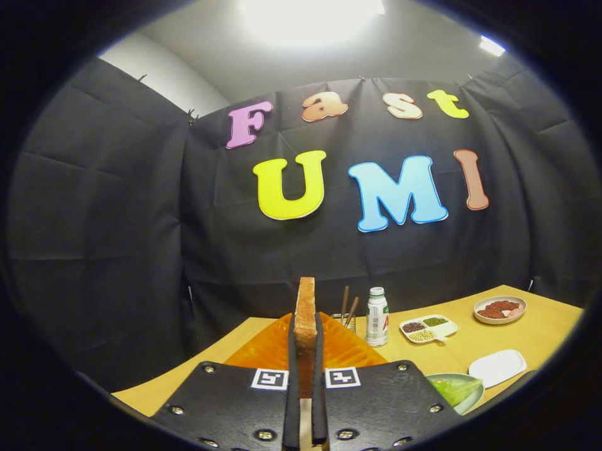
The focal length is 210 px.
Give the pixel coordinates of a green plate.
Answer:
(475, 398)

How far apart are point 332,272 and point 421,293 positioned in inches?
14.16

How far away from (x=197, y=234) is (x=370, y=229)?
2.517 feet

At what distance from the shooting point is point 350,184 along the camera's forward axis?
0.751 meters

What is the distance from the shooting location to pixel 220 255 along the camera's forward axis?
84.1 centimetres

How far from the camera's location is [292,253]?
76.7cm

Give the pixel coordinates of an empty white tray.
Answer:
(497,368)

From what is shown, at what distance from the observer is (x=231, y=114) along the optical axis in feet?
3.183

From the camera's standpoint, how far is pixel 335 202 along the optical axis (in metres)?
0.755

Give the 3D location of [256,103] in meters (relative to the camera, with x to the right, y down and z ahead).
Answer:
(-0.254, -0.791, 0.944)

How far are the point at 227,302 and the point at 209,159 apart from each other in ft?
2.662

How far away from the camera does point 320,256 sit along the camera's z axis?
0.742 metres

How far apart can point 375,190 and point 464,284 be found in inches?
22.95

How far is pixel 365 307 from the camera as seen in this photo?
0.678 metres

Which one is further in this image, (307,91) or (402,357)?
(307,91)

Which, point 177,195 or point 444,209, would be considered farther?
point 177,195

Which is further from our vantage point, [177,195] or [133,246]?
[177,195]

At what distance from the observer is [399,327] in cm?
50.0

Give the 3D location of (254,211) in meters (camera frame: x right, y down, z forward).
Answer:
(-0.189, -0.067, 0.828)
